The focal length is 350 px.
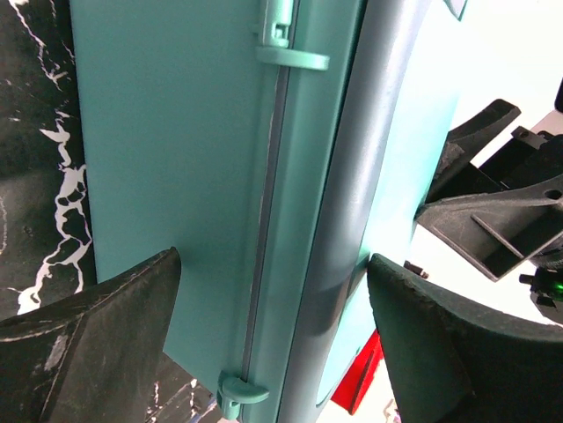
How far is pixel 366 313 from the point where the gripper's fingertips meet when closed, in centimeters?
6.5

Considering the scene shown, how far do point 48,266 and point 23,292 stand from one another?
1.7 centimetres

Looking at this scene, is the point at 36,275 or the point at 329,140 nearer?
the point at 329,140

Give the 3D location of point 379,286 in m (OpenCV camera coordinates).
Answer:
(0.038, 0.027, 0.126)

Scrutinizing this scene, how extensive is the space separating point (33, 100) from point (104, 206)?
5.8cm

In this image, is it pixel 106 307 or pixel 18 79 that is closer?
pixel 106 307

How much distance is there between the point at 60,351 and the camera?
6.7cm

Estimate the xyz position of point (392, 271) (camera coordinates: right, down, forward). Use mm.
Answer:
(40, 19, 116)

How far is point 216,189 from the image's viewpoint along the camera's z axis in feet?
0.41

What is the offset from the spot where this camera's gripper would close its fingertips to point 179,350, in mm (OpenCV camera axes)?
(-45, 48, 20)

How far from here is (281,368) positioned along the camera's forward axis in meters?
0.13

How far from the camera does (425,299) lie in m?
0.09

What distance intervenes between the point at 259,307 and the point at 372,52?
0.09 metres

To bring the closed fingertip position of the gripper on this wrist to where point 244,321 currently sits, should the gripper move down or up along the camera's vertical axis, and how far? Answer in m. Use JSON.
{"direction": "down", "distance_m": 0.023}

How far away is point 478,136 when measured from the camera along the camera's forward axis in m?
0.27

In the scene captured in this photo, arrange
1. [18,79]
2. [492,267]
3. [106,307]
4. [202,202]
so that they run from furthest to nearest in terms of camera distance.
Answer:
[492,267] > [18,79] > [202,202] > [106,307]

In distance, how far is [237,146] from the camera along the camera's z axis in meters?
0.11

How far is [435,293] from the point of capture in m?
0.09

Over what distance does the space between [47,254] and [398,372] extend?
18.6 cm

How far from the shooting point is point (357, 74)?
89mm

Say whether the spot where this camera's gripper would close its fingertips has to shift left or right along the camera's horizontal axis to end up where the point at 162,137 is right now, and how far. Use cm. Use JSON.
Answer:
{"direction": "left", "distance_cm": 4.2}

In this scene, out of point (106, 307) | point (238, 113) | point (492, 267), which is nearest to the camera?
point (106, 307)

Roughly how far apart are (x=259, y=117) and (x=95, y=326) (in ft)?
0.23

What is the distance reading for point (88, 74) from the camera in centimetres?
15.2

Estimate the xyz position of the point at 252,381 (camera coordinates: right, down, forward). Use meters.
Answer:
(-0.010, 0.069, 0.143)

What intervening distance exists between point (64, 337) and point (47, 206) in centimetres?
13.9
